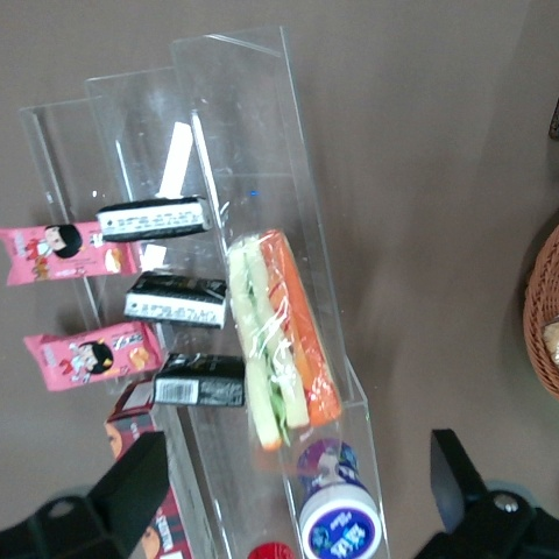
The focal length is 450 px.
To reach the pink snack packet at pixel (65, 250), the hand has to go left.
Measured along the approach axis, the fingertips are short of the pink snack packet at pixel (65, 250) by 245 mm.
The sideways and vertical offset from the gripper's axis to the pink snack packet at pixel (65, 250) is 225 mm to the left and 48 mm up.
